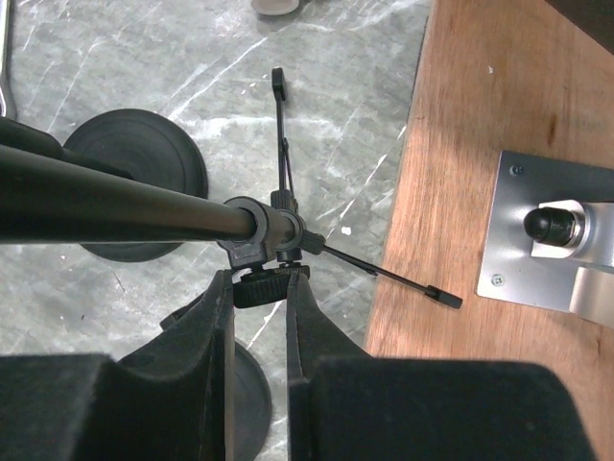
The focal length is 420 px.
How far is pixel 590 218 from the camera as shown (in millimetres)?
236

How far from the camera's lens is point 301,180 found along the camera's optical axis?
0.987 feet

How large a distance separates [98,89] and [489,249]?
30.2 cm

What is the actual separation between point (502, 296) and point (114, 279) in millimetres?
271

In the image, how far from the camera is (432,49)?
11.50 inches

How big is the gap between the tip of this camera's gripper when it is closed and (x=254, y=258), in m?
0.016

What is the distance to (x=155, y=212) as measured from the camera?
0.093 metres

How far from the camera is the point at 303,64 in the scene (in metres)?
0.303

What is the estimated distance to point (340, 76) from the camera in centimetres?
30.3

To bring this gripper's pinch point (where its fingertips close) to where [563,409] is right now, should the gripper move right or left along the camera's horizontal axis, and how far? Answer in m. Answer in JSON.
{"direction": "right", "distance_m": 0.034}

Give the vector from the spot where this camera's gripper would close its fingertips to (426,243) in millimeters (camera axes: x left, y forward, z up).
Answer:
(-96, 140, 9)

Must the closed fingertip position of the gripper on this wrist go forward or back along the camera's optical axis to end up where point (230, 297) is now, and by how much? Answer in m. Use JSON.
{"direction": "back", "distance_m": 0.033}

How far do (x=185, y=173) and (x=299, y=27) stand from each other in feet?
0.446

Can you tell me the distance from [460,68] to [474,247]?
0.123 m

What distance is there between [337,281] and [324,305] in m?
0.019

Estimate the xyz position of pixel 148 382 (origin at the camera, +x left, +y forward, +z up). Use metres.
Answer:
(0.017, 0.043, -0.016)

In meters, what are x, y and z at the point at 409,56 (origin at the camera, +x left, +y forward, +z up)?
(-0.073, 0.305, 0.126)

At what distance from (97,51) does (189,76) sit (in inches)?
2.88

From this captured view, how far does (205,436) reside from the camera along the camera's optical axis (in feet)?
0.206

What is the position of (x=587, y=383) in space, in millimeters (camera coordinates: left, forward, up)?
(-187, 288, -102)

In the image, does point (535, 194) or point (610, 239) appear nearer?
point (610, 239)

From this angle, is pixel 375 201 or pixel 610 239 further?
pixel 375 201

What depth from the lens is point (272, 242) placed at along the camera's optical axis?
17.5 cm

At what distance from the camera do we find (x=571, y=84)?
0.293 meters
